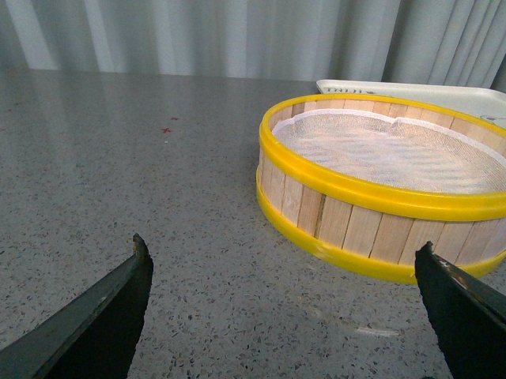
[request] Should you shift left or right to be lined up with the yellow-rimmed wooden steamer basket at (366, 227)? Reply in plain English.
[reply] It's right for the yellow-rimmed wooden steamer basket.
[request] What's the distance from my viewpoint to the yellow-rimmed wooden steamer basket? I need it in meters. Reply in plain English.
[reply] Maybe 0.195 m.
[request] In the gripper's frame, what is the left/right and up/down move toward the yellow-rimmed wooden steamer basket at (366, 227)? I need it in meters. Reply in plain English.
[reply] It's 0.061 m to the right and 0.046 m down.
